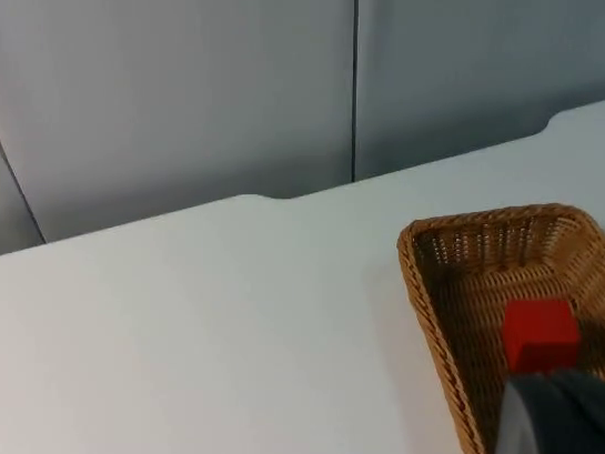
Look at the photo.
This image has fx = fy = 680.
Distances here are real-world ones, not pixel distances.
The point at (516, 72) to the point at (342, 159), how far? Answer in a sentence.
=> As the crow flies, the point at (516, 72) to the point at (342, 159) is 0.245 m.
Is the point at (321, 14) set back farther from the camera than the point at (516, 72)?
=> No
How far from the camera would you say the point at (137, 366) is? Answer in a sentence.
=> In this image, the depth of the point at (137, 366) is roughly 0.642 m.
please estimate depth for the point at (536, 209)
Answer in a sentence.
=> The image puts the point at (536, 209) at a depth of 0.679 m.
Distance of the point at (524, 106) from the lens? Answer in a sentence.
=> From where the picture was taken, the point at (524, 106) is about 0.912 m away.
